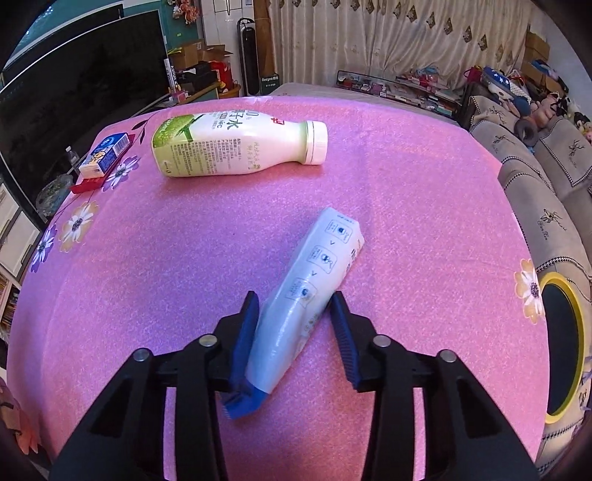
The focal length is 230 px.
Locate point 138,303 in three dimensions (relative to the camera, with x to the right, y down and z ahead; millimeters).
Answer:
(-110, 43, 130)

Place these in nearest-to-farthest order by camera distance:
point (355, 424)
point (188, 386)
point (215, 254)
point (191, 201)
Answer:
point (188, 386) → point (355, 424) → point (215, 254) → point (191, 201)

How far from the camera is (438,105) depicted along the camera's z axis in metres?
1.588

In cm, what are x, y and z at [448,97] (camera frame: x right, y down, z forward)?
(153.5, -143.0, 151.5)

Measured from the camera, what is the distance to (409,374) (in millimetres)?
57

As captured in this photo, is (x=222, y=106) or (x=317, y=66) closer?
(x=222, y=106)

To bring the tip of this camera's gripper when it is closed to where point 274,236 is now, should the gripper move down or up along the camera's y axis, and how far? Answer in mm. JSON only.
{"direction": "up", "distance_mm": 40}

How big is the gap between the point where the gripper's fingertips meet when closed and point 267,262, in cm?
3.5

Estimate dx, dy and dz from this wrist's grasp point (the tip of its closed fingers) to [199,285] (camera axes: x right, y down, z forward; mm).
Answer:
(-63, -8, 10)

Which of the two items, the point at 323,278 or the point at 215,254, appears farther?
the point at 215,254

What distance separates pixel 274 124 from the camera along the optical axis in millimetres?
169

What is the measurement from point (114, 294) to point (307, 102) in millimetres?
287

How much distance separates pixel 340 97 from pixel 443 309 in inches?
81.05

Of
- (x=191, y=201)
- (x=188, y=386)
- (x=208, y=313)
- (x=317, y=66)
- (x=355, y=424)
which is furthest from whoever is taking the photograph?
(x=317, y=66)

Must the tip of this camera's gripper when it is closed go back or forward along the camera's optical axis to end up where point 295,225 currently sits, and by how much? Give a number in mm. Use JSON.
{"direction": "forward", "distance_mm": 35}

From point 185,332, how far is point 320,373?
0.273ft

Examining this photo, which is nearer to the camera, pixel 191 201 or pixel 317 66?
pixel 191 201

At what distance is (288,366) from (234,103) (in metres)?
0.292

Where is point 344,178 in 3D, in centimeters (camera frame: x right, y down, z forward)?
(4.5, -5.6, 19.2)

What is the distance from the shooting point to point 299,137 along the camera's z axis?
0.568ft

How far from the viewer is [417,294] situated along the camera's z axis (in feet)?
0.432

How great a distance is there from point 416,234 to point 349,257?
0.072m

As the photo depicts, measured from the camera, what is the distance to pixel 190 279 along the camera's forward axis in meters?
0.141

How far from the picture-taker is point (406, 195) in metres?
0.181

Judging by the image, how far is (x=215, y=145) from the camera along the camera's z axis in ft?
0.530

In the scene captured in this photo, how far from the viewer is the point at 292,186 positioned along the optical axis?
0.614 ft

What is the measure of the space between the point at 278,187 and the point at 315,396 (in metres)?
0.156
